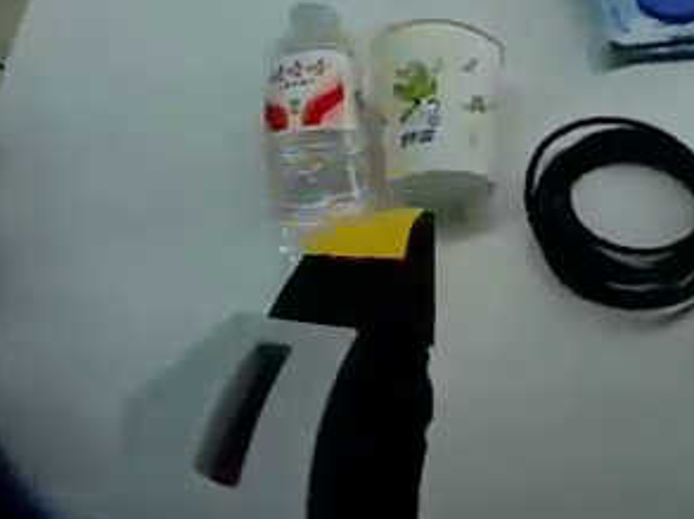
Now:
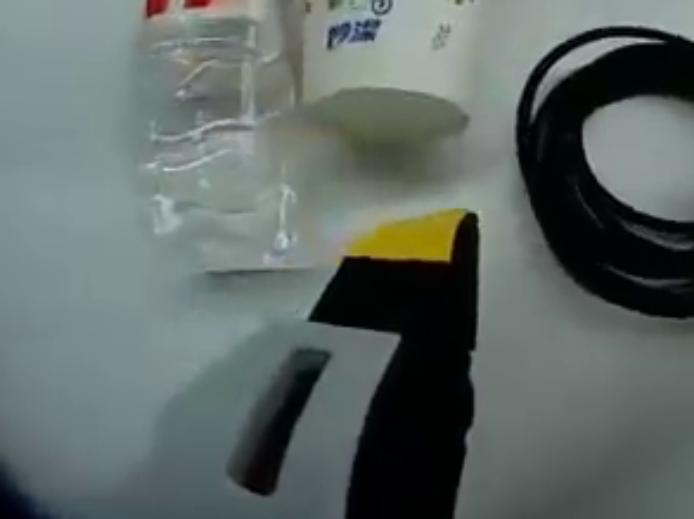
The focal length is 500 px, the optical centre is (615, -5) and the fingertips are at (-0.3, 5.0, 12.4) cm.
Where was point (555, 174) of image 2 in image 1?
[553, 219]
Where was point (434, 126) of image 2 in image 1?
[472, 192]
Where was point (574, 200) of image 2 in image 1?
[567, 237]
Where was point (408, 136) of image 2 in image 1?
[455, 199]
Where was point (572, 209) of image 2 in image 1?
[566, 243]
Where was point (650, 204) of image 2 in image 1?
[621, 237]
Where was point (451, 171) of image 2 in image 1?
[483, 220]
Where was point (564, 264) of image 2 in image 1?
[563, 284]
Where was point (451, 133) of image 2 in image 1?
[483, 196]
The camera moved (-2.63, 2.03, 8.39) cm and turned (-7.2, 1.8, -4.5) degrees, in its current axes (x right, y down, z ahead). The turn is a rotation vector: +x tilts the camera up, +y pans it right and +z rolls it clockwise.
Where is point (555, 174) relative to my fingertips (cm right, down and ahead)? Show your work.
Match in image 1: (553, 219)
Lens distortion: too large to triangulate
Estimated depth ≈ 15.9 cm
Right of the camera ≈ -2.0 cm
Down from the camera ≈ 6.0 cm
Offset = (right, down, depth) − fingertips = (-2.0, 6.0, 15.9) − (-0.3, 5.0, 12.4) = (-1.7, 1.0, 3.5) cm
Between the fingers? no
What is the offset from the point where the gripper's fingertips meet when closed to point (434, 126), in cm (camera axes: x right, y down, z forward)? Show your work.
Match in image 1: (472, 192)
Lens distortion: too large to triangulate
Estimated depth ≈ 14.2 cm
Right of the camera ≈ -5.5 cm
Down from the camera ≈ 4.0 cm
Offset = (right, down, depth) − fingertips = (-5.5, 4.0, 14.2) − (-0.3, 5.0, 12.4) = (-5.2, -1.0, 1.8) cm
Between the fingers? no
